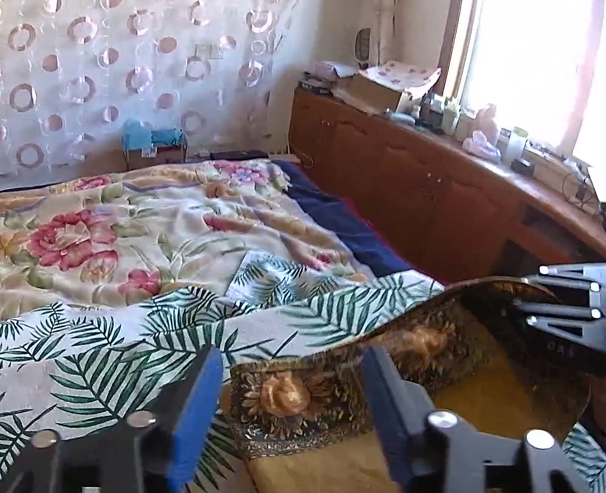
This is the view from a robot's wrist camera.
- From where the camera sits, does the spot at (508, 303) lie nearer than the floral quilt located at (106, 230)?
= yes
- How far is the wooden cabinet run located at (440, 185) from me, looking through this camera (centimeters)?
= 131.3
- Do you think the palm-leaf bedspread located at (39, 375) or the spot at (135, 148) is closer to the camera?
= palm-leaf bedspread located at (39, 375)
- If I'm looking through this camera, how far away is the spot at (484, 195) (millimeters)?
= 1162
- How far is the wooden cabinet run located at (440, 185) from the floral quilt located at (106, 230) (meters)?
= 1.203
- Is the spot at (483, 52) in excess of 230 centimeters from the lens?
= no
